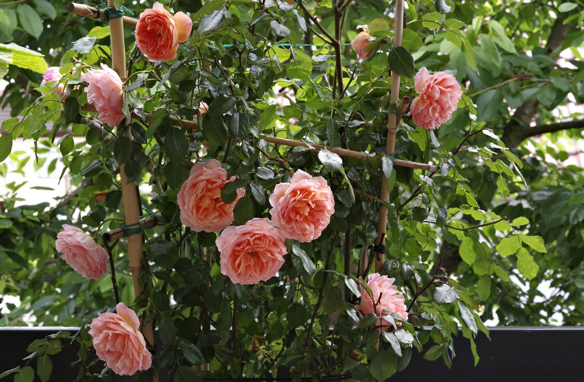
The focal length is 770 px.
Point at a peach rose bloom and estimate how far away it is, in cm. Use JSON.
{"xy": [302, 207], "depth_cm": 96.6}
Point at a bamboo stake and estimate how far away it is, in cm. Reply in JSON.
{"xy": [300, 144], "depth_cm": 109.2}
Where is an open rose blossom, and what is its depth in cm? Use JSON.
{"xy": [206, 198], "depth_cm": 101.7}
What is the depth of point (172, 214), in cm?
112.5
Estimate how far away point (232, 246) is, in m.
0.981
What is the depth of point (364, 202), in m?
1.117
